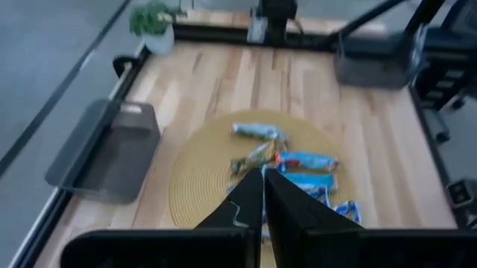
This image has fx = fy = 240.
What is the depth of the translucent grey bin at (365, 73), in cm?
57.2
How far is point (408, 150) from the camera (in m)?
0.52
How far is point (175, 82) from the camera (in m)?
0.64
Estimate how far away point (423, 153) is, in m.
0.52
